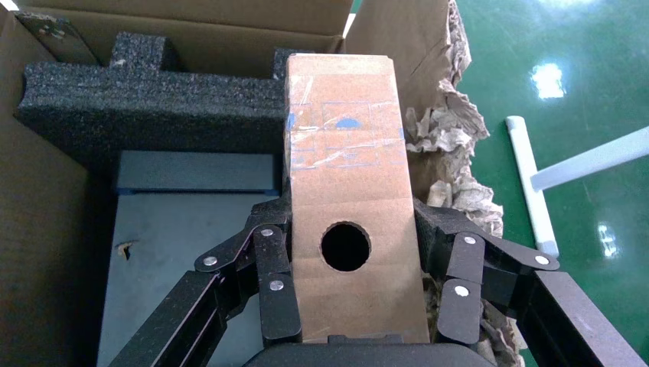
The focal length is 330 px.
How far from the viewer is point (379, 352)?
6.8 cm

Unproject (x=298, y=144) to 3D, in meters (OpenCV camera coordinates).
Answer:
(-0.012, -0.018, 0.137)

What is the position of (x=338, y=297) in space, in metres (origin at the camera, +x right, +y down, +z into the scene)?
(0.004, 0.040, 0.122)

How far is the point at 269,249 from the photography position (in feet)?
0.345

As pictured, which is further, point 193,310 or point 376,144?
point 376,144

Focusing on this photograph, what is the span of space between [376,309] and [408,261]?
0.071 feet

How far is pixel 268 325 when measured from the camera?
79mm

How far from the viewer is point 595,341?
0.243ft

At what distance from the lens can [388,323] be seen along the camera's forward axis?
0.121 m

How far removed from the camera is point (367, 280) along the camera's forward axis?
0.408 ft

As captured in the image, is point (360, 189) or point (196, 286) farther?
point (360, 189)

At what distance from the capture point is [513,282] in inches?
4.07

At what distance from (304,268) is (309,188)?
0.102ft

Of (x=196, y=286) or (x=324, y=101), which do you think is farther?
(x=324, y=101)

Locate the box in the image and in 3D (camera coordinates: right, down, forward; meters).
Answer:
(348, 215), at (0.009, 0.011, 0.131)

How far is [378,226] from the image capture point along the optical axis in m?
0.131

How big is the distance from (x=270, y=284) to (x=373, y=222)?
0.054 m

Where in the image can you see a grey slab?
(183, 252)
